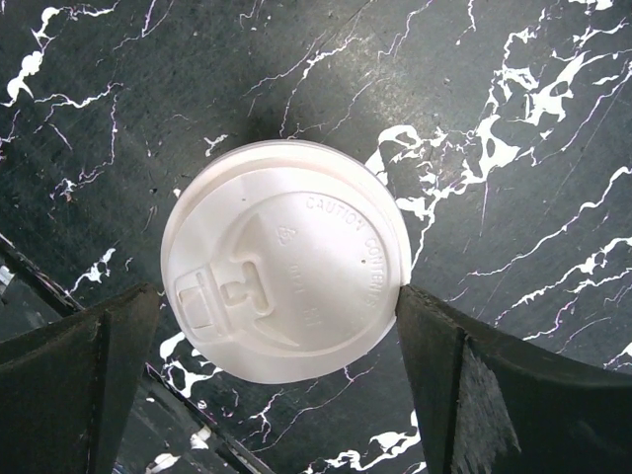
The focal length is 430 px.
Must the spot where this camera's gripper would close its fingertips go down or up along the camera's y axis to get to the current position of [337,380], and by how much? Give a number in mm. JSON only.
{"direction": "down", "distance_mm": 73}

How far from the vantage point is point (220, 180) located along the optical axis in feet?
0.436

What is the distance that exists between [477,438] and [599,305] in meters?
0.221

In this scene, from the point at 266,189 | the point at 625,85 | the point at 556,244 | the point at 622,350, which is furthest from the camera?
the point at 622,350

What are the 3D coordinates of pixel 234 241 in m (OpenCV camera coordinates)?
(-0.026, 0.001, 0.136)

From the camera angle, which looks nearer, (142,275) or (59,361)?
(59,361)

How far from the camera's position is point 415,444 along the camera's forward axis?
0.291m

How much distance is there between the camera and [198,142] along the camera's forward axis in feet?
0.747

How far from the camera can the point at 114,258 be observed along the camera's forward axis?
0.247 m

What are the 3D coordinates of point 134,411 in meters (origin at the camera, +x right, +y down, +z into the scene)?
(-0.124, 0.119, 0.284)

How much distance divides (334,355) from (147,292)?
0.224 ft

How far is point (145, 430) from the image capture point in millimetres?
288

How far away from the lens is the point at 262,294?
0.466ft

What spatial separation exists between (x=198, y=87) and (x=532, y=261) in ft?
0.688

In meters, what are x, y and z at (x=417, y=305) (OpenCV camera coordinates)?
(0.030, 0.020, 0.127)

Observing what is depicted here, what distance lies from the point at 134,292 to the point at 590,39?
0.240 metres

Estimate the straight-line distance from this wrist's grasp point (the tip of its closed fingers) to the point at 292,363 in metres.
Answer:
0.027

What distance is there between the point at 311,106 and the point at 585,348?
223 millimetres

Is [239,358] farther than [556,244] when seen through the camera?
No

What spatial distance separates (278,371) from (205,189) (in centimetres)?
6.9

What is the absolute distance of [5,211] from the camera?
237 mm

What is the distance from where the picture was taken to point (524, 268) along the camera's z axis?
25.3cm

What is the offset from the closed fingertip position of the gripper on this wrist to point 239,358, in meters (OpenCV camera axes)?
(-0.012, 0.024, 0.001)

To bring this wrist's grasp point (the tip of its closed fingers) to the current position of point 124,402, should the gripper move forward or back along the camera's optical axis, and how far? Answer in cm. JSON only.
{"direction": "back", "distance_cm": 2.7}

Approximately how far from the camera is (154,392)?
279mm

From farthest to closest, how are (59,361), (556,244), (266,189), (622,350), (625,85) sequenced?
(622,350) > (556,244) > (625,85) > (266,189) > (59,361)

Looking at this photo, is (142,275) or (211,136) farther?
(142,275)
